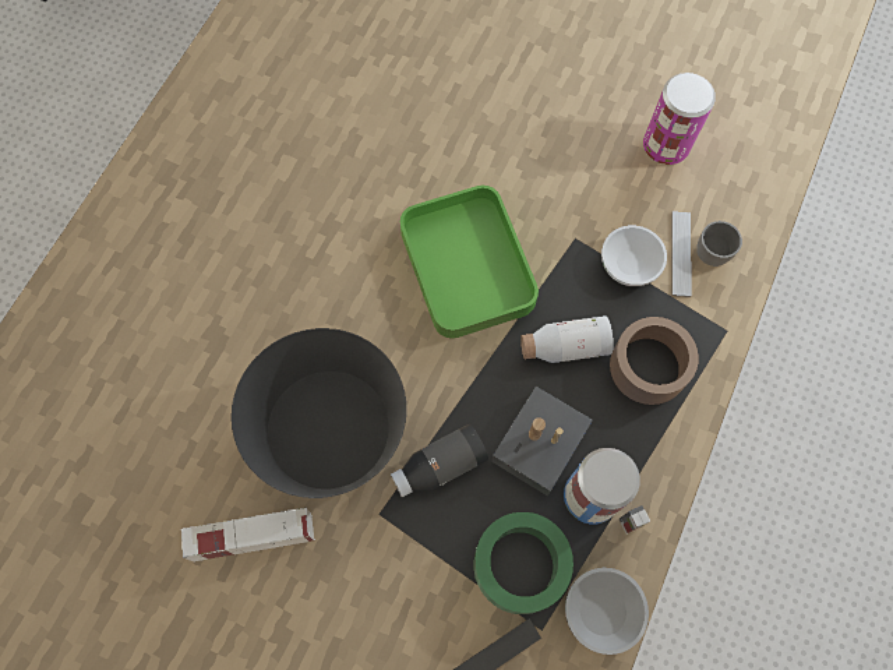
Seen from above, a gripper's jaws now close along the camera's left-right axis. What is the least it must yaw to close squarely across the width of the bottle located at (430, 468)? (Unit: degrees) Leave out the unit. 60
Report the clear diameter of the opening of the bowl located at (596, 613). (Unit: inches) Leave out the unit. 3
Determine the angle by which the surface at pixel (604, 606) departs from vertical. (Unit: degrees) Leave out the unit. 90
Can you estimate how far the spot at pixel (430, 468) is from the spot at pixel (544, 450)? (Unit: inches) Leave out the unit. 5
